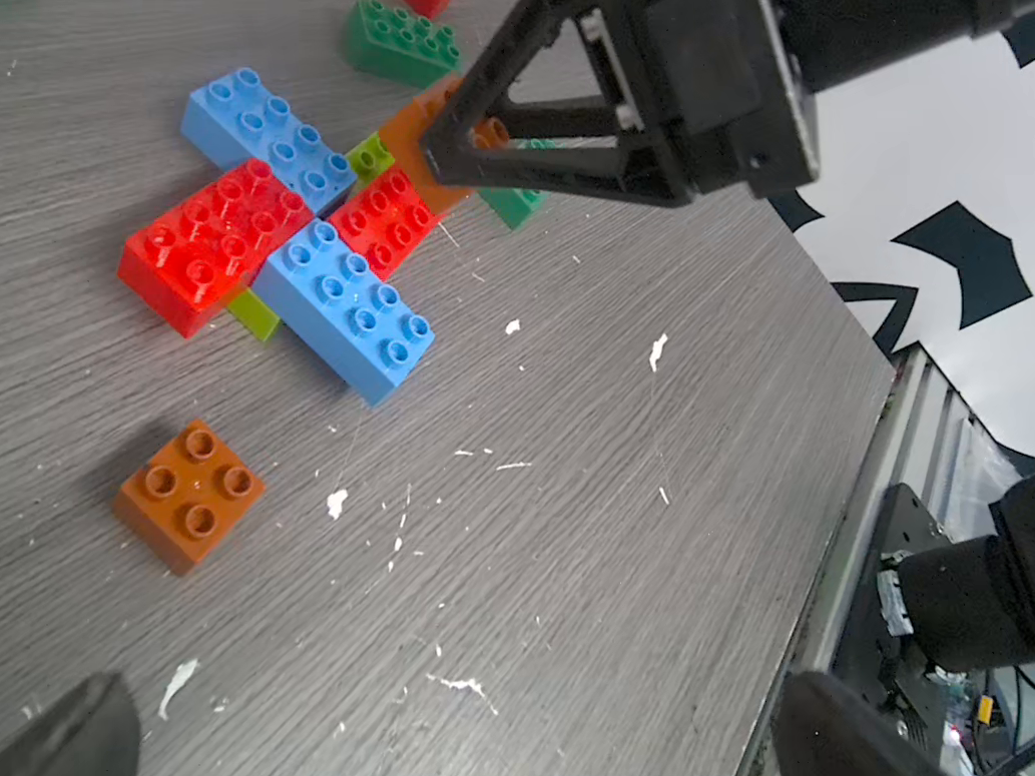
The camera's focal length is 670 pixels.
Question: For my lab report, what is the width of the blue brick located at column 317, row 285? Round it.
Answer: Approx. 4 centimeters.

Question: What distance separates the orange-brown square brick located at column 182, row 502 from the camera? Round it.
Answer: Approx. 20 centimeters.

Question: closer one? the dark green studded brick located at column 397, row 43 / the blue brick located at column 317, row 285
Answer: The blue brick.

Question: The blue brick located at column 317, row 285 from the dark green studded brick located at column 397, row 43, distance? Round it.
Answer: Approx. 19 centimeters.

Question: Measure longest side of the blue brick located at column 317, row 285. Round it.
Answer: Approx. 6 centimeters.

